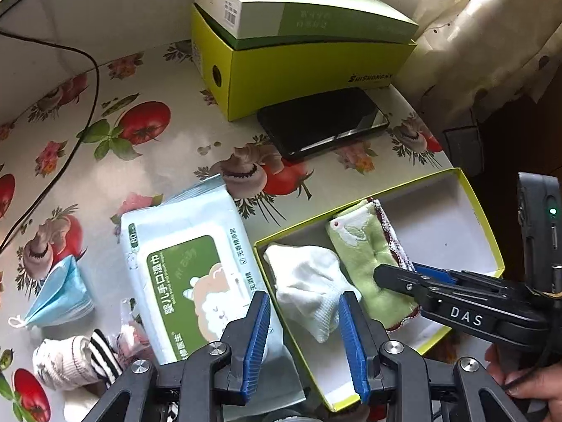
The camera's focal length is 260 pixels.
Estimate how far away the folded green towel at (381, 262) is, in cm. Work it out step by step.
Real size ~ 5.3 cm
Opposite edges: (350, 279), (404, 251)
Size in the image = sqrt((404 - 350)**2 + (279 - 251)**2) = 61 px
Distance = focal length * real size / size in the image = 260 * 5.3 / 61 = 22.6 cm
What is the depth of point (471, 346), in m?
0.257
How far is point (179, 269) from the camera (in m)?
0.147
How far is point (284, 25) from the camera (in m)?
0.170
